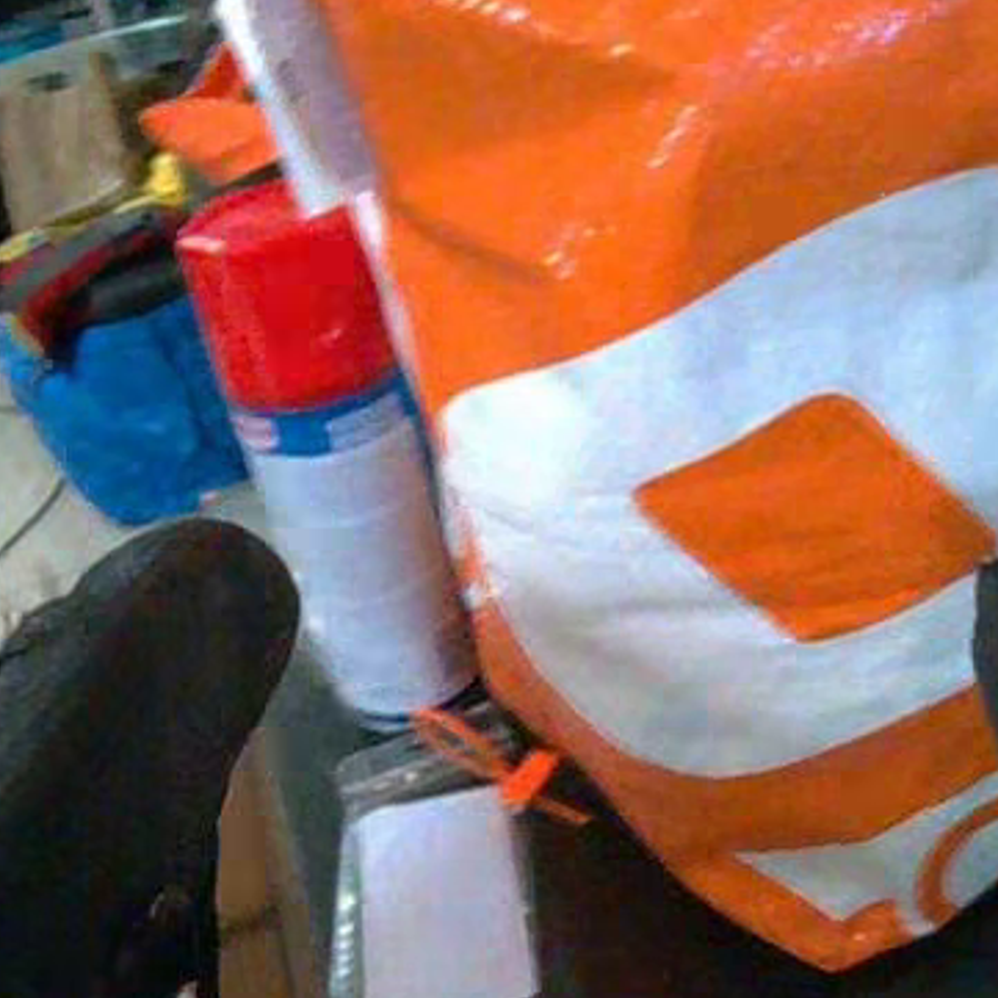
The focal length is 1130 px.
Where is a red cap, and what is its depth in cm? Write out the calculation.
Pixel: (283, 286)
Edges: (249, 189), (321, 404)
Size in pixels = sqrt((321 - 249)**2 + (404 - 189)**2) = 227 px
True size ~ 6.8 cm
Distance from the camera = focal length * true size / size in pixels = 1130 * 6.8 / 227 = 33.9 cm
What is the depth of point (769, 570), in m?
0.245
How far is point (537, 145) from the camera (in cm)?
21.4
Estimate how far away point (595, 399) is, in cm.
23.5
